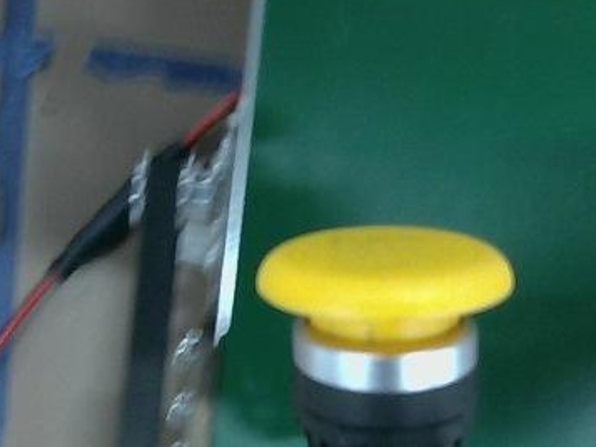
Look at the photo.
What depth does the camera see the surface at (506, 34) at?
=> 18.7 cm
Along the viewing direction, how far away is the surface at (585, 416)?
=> 20.0 cm
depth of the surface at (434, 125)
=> 18.8 cm
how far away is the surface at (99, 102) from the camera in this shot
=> 25.1 cm
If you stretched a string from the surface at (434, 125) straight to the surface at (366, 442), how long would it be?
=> 9.3 cm
